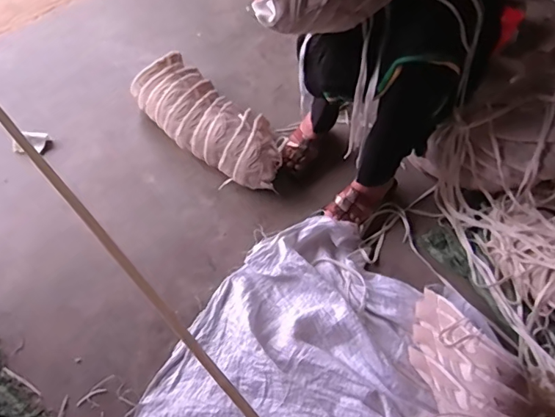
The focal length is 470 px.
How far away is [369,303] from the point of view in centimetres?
105.0

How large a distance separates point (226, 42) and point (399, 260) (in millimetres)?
989

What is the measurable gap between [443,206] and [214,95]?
2.257 ft

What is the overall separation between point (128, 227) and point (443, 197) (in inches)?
31.52

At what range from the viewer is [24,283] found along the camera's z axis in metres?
1.057

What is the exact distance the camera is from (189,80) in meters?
1.320

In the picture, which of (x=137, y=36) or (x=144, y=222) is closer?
(x=144, y=222)

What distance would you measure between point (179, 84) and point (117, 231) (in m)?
0.436

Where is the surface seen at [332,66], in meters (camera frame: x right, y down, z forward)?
(0.113, -0.289, 0.949)

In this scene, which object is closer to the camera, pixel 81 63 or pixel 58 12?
pixel 81 63

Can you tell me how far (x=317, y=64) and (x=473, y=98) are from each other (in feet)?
1.177

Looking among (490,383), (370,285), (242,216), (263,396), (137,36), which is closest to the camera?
(490,383)

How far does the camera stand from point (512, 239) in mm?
1025

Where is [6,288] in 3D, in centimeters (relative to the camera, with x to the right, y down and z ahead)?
(-60.6, 17.9, 104.7)

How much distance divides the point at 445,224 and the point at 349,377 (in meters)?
0.495

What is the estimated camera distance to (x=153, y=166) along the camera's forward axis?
1.298 metres

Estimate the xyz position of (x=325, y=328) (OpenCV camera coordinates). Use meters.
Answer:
(0.102, 0.255, 0.990)

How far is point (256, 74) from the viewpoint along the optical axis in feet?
5.179

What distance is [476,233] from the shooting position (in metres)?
1.135

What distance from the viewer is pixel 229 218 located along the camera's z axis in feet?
3.911

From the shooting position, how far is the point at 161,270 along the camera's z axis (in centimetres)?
110.8

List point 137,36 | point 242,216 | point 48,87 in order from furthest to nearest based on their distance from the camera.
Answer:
point 137,36 > point 48,87 > point 242,216

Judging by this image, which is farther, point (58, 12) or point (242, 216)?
point (58, 12)
